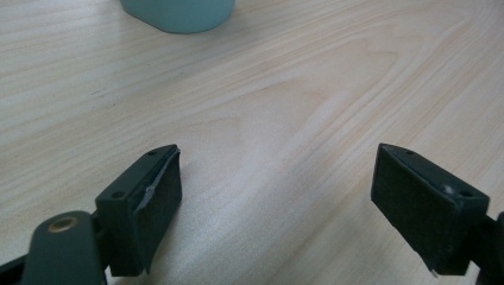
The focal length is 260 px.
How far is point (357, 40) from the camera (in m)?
0.184
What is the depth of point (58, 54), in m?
0.127
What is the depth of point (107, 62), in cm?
13.0
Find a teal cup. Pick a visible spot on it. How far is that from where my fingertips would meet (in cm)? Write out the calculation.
Where the fingertips would meet: pixel (274, 159), depth ≈ 11.4 cm
Teal cup: pixel (177, 16), depth ≈ 13.9 cm
Ahead = object depth - fingertip depth = 13.9 - 11.4 = 2.5 cm
Right of the fingertips ≈ -5.0 cm
Down from the fingertips ≈ -7.6 cm
Total distance = sqrt(ahead^2 + right^2 + down^2) = sqrt(2.5^2 + (-5.0)^2 + (-7.6)^2) = 9.4 cm
